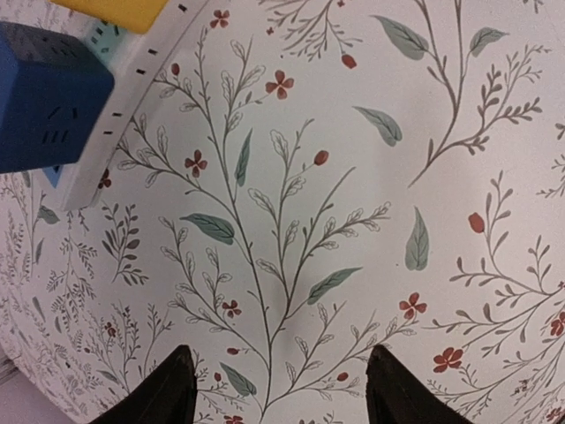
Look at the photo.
In image terms, is the blue cube seen at column 56, row 86 left of the end effector? Yep
Operator question: how far should I jog the arm left/right and up/down to center on the white power strip seen at column 138, row 57 (millimeters)? 75 millimeters to the left, 102 millimeters up
Gripper needs to face the yellow cube seen at column 134, row 15. What's the shift across and up/down (millimeters)? 68 millimeters to the left, 122 millimeters up
How far forward, along the gripper's axis, is the white power strip seen at column 138, row 57 from the tips of the jaws (millimeters)? 91 millimeters
Find the depth of the blue cube seen at column 56, row 86. Report lengths in millimeters. 98 millimeters
In the wrist-mounted camera's frame, is an up or a down shift needed to point at the blue cube seen at column 56, row 86? Up
How far forward must the end effector still travel before its fingertips come level with the yellow cube seen at column 134, row 15 (millimeters)? 75 millimeters
